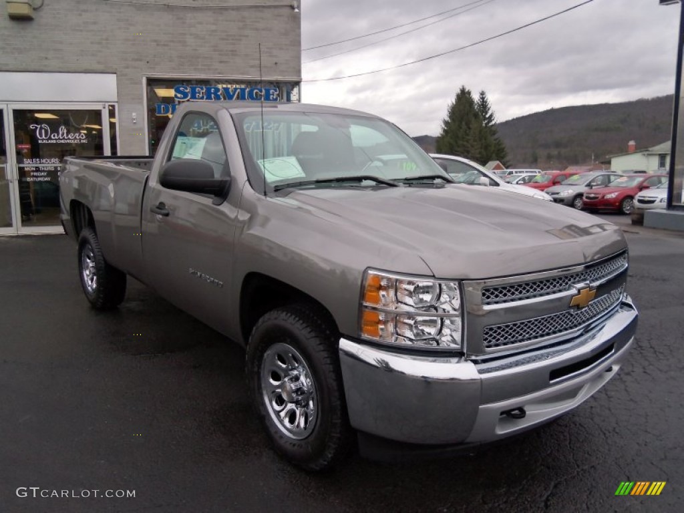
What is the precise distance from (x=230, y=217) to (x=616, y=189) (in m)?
20.7

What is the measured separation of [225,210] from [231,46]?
906 cm

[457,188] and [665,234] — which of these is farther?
[665,234]

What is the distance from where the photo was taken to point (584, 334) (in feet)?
9.06

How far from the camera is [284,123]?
3.88 metres

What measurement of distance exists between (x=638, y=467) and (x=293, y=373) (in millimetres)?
1889

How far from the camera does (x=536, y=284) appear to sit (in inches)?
99.5

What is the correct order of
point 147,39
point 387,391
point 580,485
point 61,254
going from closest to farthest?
point 387,391, point 580,485, point 61,254, point 147,39

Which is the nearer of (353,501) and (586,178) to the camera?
(353,501)

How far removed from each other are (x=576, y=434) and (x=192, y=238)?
8.66 feet

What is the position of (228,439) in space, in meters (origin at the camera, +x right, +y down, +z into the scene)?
(-0.65, 1.05, 3.22)

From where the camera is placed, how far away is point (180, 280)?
385 centimetres

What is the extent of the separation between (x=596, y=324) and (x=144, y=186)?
10.9ft

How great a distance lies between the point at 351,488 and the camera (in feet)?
9.13

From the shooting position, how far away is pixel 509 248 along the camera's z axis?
2486mm

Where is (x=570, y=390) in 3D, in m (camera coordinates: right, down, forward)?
(1.05, 0.61, 2.57)

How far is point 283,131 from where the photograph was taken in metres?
3.77

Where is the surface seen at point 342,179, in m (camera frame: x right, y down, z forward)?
(0.00, -0.49, 3.55)

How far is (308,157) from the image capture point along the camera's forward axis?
3650mm

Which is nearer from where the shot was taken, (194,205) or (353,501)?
(353,501)

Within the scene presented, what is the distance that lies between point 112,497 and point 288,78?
32.9 feet

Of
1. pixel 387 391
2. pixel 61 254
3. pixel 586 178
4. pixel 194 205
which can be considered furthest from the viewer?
pixel 586 178

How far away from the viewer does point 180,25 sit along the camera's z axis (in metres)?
11.2
